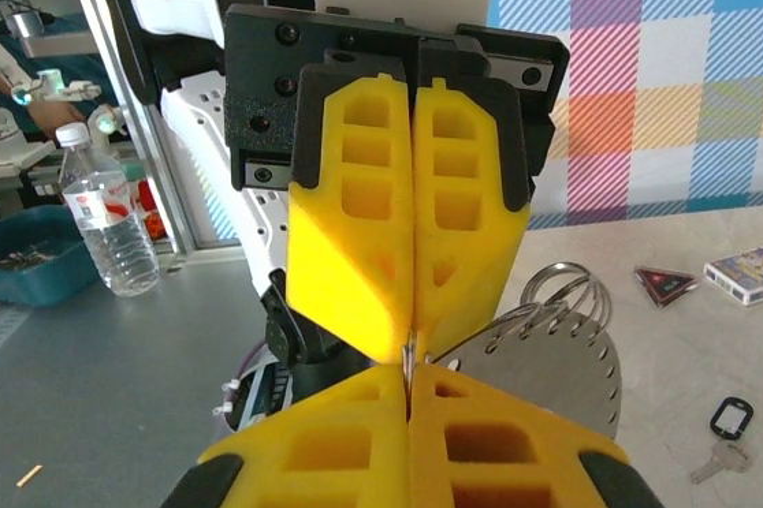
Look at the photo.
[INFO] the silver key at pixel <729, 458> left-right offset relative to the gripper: Right 25.1 cm
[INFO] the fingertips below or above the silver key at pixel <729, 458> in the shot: Above
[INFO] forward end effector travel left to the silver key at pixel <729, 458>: 21.1 cm
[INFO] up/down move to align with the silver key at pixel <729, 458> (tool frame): Down 29.0 cm
